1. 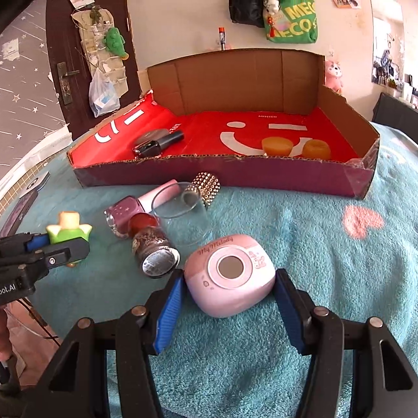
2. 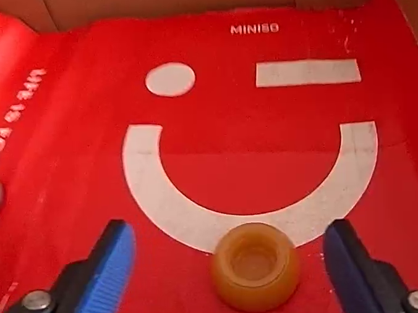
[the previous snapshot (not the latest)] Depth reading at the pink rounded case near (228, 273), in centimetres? 10.3 centimeters
